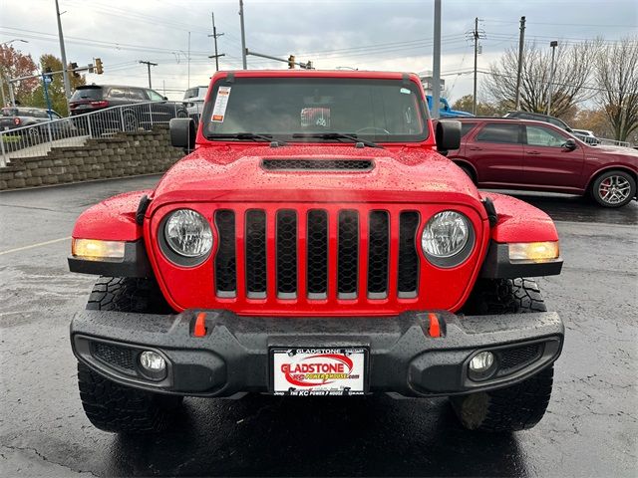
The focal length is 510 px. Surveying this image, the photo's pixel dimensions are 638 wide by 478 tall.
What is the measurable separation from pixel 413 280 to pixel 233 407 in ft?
4.44

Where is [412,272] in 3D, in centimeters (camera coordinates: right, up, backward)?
(40, -14, -216)

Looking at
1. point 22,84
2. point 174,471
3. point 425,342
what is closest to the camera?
point 425,342

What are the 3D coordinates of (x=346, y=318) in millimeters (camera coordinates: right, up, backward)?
(115, -333, -2137)

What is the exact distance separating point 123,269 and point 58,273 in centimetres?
393

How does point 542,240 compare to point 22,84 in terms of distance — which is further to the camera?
point 22,84

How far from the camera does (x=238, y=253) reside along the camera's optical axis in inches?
81.7

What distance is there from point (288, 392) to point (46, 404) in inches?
67.6

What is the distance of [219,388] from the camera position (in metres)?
1.97

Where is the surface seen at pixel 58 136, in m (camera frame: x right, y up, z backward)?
(-7.19, 2.82, -14.01)

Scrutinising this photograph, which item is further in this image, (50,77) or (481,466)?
(50,77)

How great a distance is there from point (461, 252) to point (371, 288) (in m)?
0.41

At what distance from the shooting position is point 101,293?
92.0 inches

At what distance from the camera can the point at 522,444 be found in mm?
2539

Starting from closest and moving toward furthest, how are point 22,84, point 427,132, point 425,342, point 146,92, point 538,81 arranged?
point 425,342
point 427,132
point 146,92
point 538,81
point 22,84

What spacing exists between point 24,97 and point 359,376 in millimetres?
69470

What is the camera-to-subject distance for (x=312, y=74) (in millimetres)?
3529

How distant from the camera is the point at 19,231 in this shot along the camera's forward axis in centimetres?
792

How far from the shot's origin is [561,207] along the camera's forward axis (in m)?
10.1

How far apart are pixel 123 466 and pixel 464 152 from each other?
9233mm

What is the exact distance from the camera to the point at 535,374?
2.13 meters

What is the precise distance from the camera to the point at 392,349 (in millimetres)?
1932
